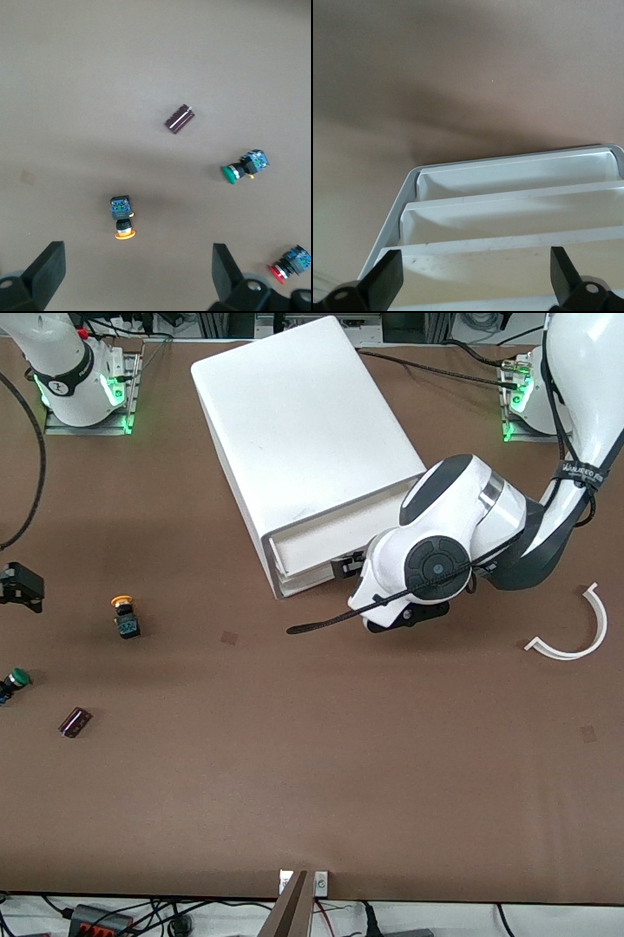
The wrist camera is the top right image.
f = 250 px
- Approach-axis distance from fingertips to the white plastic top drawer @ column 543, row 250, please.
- 4.1 cm
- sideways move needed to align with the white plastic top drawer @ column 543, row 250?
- 5.1 cm to the right
